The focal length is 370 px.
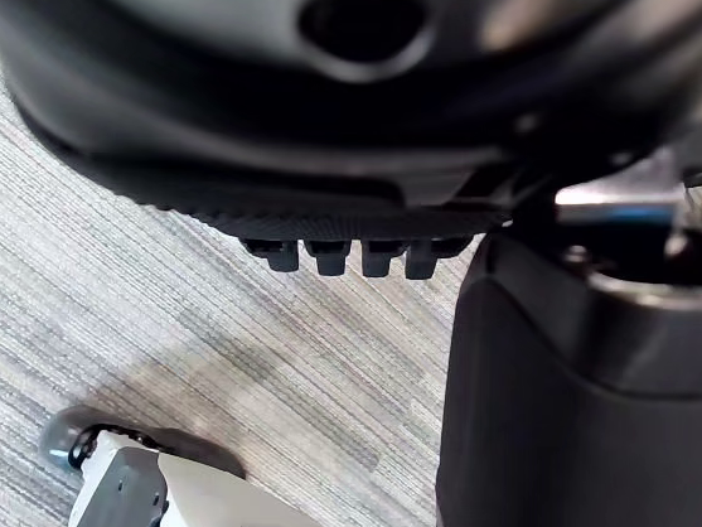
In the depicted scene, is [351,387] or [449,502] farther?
[351,387]

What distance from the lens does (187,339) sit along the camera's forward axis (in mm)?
401

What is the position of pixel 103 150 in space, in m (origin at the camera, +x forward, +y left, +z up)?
(0.050, 0.032, 0.014)

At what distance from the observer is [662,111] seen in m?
0.04

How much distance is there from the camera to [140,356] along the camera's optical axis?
38.3cm

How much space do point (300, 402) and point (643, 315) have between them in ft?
1.40

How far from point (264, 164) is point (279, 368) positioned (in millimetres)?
405

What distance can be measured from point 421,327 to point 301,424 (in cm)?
20.0

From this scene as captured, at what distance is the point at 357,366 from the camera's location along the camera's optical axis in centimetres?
45.8

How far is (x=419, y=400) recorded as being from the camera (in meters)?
0.48

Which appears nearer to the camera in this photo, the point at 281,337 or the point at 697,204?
the point at 281,337

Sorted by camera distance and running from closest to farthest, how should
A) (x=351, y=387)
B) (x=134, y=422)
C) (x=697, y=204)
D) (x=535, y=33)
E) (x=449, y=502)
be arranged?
(x=535, y=33)
(x=449, y=502)
(x=134, y=422)
(x=351, y=387)
(x=697, y=204)

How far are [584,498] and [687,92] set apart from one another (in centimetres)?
4.7

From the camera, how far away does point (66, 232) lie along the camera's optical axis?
387mm

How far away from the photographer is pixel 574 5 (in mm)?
36

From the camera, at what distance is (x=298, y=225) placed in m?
0.07

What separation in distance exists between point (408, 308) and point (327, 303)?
116 millimetres

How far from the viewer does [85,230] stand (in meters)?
0.39

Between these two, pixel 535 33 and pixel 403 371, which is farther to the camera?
pixel 403 371

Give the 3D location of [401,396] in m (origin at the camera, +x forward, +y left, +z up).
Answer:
(0.470, -0.065, -0.172)

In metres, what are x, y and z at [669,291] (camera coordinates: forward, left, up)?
(0.038, -0.032, -0.003)

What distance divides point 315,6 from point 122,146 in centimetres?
3.0

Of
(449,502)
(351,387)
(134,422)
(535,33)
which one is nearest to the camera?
(535,33)
